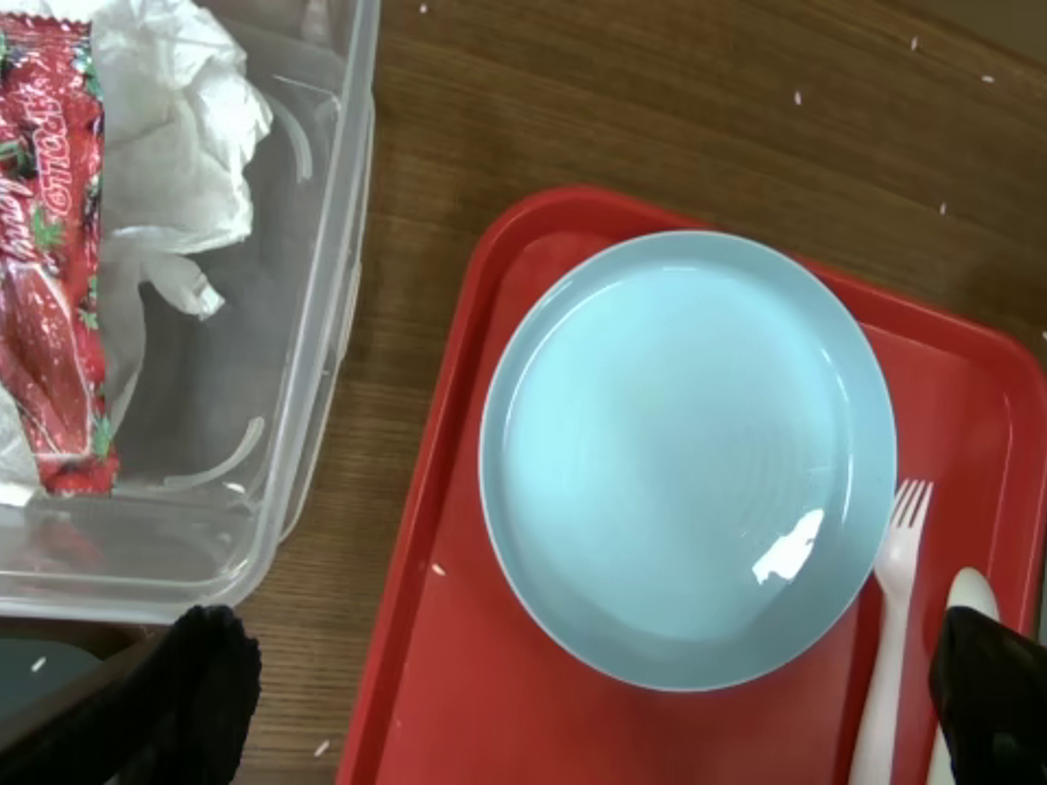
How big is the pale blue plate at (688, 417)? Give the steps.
True size: about 18.6 cm
Edges: (688, 232), (688, 690)
Size in pixels = 690 - 232 = 458 px
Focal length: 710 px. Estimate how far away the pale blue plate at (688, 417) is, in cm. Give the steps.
Depth = focal length * true size / size in pixels = 710 * 18.6 / 458 = 28.8 cm
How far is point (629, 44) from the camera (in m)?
0.31
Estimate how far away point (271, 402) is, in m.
0.26
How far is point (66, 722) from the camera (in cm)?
6.4
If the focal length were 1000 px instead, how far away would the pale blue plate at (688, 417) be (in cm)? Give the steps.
Depth = focal length * true size / size in pixels = 1000 * 18.6 / 458 = 40.6 cm
